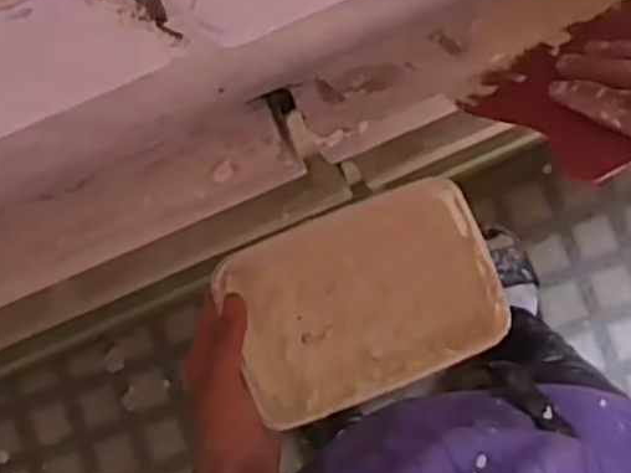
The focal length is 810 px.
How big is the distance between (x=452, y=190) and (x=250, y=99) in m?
0.147

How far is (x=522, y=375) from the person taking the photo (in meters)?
0.640

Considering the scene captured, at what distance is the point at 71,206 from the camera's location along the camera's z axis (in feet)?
1.596

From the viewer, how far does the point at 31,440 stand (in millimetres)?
1570

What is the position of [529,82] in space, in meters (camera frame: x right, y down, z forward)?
(0.111, -0.080, 0.411)

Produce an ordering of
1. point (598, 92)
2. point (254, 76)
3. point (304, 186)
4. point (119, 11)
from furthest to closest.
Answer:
point (304, 186) > point (254, 76) > point (598, 92) > point (119, 11)

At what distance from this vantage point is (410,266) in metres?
0.531

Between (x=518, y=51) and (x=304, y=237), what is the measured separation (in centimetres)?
18.8

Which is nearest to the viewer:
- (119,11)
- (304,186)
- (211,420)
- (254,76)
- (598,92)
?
(119,11)

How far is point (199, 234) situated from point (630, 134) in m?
0.478

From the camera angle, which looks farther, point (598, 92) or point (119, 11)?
point (598, 92)

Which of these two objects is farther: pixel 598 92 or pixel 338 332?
pixel 338 332

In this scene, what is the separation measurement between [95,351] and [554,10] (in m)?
1.279

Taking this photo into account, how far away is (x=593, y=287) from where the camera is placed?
4.975 ft

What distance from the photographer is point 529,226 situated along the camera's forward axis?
1.525 m

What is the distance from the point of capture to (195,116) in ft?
1.492

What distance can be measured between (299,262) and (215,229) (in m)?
0.229

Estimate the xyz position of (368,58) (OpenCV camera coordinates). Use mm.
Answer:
(30, -101, 460)

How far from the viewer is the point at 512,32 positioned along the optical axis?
44.4 centimetres

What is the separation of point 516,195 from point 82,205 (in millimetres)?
1166

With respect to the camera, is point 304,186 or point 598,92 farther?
point 304,186

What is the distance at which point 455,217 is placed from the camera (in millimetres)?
521

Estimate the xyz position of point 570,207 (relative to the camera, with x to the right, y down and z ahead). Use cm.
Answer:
(48.6, -5.4, 151.4)
